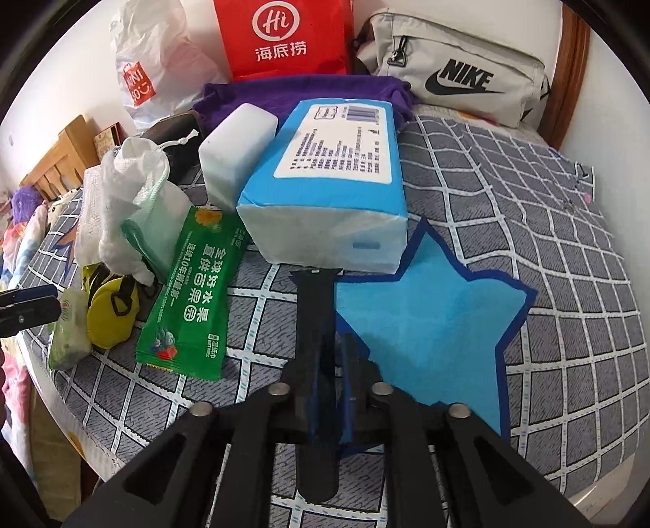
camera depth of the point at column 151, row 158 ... 0.129 meters.
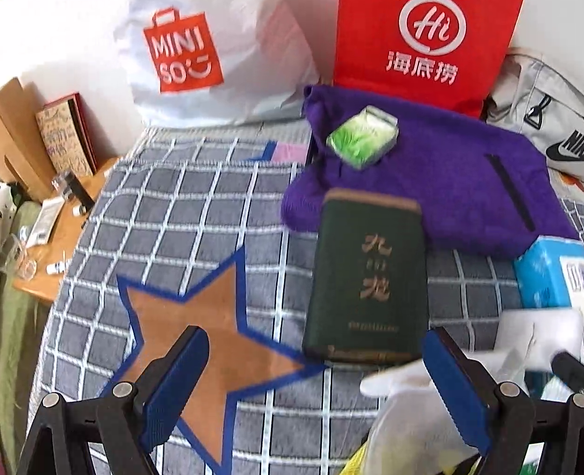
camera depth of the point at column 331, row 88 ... 0.342 meters.
